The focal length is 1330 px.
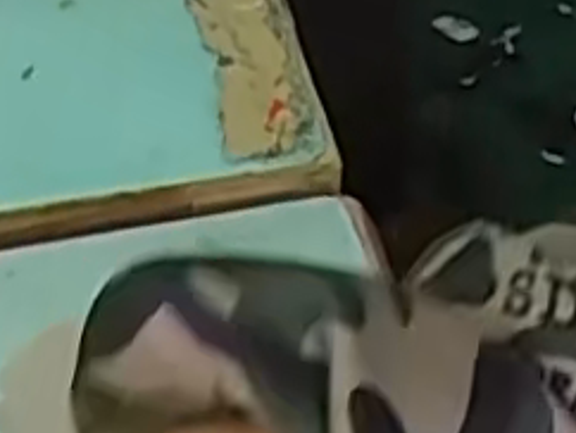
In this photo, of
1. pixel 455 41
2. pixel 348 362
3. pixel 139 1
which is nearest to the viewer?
pixel 348 362

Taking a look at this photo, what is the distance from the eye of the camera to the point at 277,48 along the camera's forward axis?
76.8 centimetres

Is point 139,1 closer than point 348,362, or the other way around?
point 348,362

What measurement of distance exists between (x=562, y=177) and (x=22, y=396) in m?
1.365

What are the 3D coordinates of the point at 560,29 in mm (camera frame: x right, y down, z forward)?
(439, -301, 2107)

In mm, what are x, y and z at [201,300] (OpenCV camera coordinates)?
(-16, 16, 257)

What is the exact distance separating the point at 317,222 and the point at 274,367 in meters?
0.451

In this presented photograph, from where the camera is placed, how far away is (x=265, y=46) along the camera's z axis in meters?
0.771

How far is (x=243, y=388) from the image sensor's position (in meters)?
0.253

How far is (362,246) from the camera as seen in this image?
703mm

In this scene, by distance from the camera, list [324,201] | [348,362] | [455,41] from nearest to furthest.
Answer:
1. [348,362]
2. [324,201]
3. [455,41]

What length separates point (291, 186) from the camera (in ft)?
2.333

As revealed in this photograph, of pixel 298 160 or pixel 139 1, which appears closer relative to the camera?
pixel 298 160

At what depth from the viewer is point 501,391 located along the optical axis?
0.872 ft

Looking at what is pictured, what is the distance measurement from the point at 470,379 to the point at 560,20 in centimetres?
193.3

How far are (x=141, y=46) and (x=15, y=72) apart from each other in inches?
2.89

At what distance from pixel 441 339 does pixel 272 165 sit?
1.479ft

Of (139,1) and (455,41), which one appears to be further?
(455,41)

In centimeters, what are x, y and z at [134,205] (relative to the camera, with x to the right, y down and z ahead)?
(-7.8, -0.6, 69.1)

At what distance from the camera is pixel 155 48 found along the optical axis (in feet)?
2.548

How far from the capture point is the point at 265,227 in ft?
2.304

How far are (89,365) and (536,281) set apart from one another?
9.9cm

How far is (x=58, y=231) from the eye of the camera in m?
0.686
